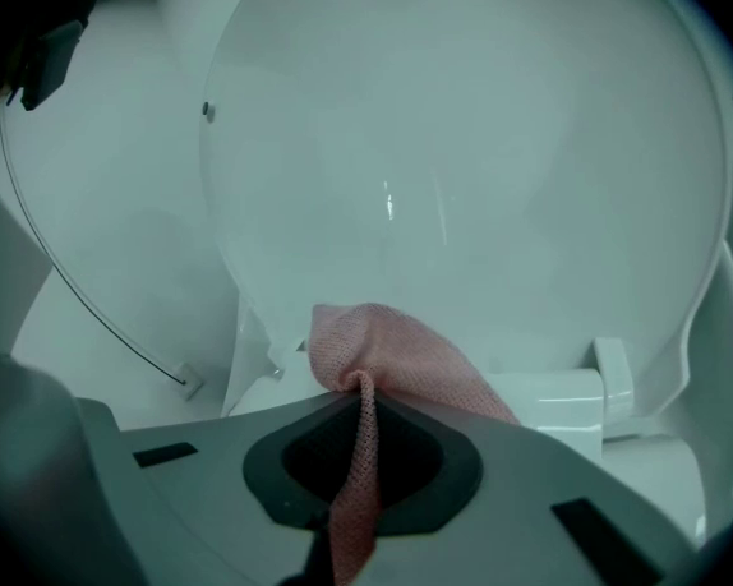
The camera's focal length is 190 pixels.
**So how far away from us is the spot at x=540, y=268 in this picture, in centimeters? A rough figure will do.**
around 10cm

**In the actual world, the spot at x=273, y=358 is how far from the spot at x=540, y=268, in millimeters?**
around 263mm

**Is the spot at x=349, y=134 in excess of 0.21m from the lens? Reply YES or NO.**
NO

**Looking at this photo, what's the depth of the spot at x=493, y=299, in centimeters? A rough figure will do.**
around 11cm

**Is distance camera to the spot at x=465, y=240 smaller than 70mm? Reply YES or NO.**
NO

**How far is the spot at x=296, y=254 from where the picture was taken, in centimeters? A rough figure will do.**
around 16cm

